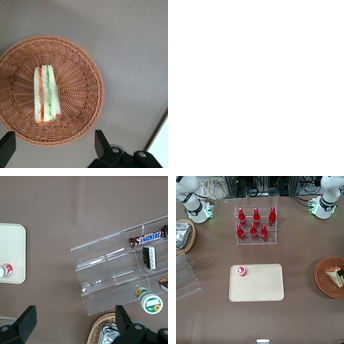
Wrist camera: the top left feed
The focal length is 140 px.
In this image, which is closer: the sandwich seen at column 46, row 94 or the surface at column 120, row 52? The sandwich seen at column 46, row 94
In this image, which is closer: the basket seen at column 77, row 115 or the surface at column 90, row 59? The surface at column 90, row 59
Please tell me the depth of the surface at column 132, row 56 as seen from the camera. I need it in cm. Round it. Around 40 cm
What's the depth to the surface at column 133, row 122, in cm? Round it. Around 43 cm
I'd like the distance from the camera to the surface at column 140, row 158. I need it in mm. Around 98 mm
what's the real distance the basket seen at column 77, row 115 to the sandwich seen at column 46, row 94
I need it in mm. Around 135 mm
